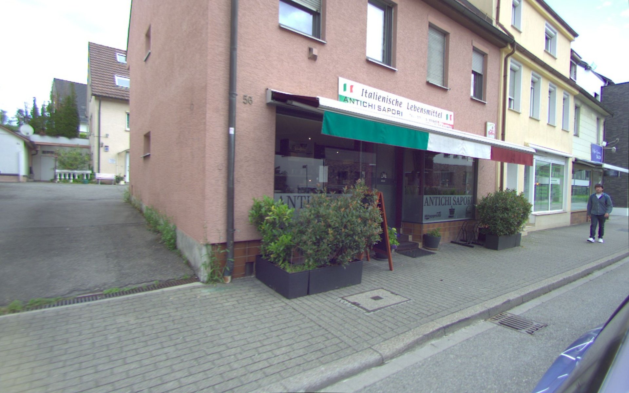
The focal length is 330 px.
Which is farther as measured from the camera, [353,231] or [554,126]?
[554,126]

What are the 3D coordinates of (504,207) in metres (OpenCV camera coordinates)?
(4.80, 0.35, 8.02)

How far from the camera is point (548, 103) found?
1217 cm

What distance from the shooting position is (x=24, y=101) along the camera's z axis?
88.4ft

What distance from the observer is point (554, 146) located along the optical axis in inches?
488

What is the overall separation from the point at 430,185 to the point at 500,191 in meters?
2.70

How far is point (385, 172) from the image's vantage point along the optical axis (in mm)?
7975

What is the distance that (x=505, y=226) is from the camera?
7.86 metres

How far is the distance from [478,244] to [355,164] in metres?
3.95

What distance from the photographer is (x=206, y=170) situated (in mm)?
4540

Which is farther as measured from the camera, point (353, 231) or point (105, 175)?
point (105, 175)

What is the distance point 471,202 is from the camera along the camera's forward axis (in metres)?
9.36

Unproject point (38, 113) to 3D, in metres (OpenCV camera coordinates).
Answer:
(-22.77, -6.41, 27.21)

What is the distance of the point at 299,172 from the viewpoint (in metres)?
8.03

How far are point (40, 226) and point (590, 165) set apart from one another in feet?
70.6

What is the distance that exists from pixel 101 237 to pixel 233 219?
3285 millimetres

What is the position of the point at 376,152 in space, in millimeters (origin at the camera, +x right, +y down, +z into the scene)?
(1589, -930, 7802)

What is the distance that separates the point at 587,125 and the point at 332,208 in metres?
17.4

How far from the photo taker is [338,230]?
446 centimetres

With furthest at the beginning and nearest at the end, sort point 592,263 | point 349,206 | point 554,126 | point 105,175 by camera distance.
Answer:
point 105,175
point 554,126
point 592,263
point 349,206

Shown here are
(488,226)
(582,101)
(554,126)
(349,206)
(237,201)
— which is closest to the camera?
(349,206)

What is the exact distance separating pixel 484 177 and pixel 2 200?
46.2 ft

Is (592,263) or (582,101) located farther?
(582,101)
